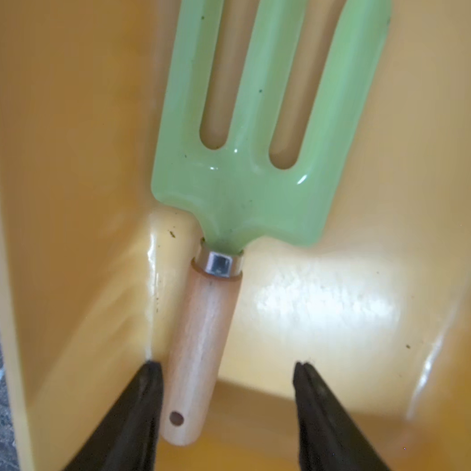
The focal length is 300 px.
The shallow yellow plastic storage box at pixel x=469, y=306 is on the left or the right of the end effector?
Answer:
right
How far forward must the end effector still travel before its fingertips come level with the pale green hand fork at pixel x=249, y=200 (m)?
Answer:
0.048m
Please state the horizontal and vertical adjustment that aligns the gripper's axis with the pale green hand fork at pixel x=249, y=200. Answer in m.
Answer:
right: 0.009m and up: 0.036m
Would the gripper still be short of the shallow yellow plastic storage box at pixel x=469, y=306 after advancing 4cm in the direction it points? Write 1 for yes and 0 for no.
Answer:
0
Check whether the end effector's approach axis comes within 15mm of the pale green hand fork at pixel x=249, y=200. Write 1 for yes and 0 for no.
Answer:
0
